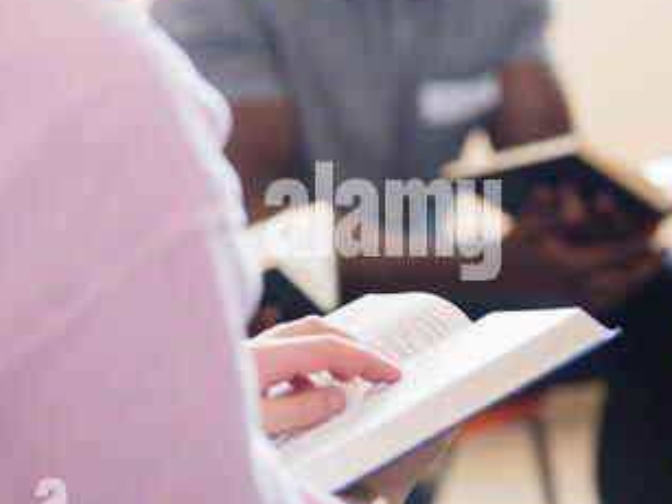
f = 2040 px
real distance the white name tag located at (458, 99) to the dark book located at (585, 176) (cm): 41
